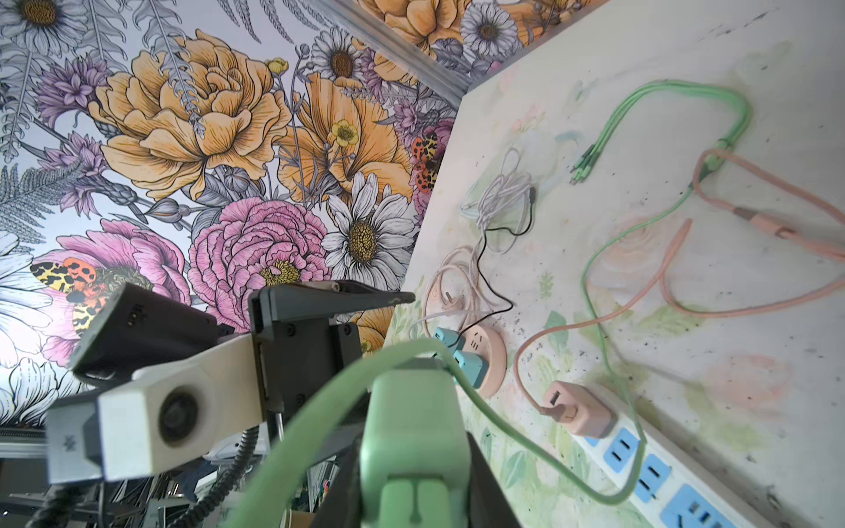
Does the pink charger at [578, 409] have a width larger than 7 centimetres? no
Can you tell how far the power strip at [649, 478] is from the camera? 22.8 centimetres
